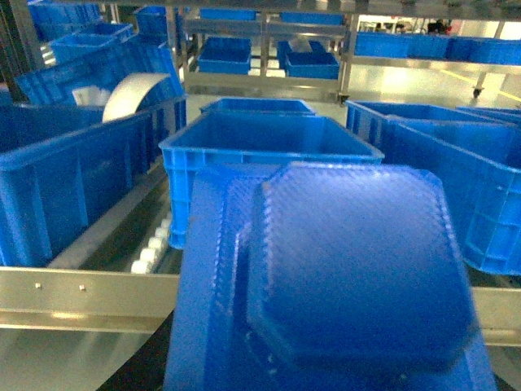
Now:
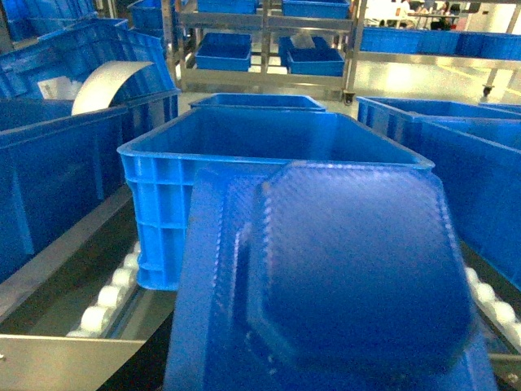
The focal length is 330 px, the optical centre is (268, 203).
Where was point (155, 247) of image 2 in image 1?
[184, 217]
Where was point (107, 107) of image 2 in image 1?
[134, 113]
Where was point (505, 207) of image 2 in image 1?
[448, 190]
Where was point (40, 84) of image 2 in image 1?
[74, 92]
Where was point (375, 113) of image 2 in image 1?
[360, 116]
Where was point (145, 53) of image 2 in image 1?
[159, 64]
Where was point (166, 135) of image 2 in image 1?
[187, 135]
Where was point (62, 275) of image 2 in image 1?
[112, 240]
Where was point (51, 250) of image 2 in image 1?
[101, 222]
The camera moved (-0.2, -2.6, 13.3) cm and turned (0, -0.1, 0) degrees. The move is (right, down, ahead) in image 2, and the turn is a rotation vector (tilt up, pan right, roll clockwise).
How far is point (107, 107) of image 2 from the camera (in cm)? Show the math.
Same point in image 1: (134, 113)
Lens distortion: small
Corrected for the turn = (134, 113) rotated by (0, 0.1, 0) degrees = (135, 113)
Shift in x = 135 - 107 = 28 px
Pixels from centre = 135 - 268 = -133 px
Depth = (focal length × move right - pixels from centre × move ahead) / shift = (330 × (-0.2) - (-133) × 13.3) / 28 = (-66 - (-1768.9)) / 28 = 1702.9 / 28 = 60.8 cm
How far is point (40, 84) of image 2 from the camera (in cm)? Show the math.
Same point in image 1: (74, 92)
Lens distortion: small
Corrected for the turn = (74, 92) rotated by (0, 0.1, 0) degrees = (75, 92)
Shift in x = 75 - 40 = 35 px
Pixels from centre = 75 - 268 = -193 px
Depth = (focal length × move right - pixels from centre × move ahead) / shift = (330 × (-0.2) - (-193) × 13.3) / 35 = (-66 - (-2566.9)) / 35 = 2500.9 / 35 = 71.5 cm
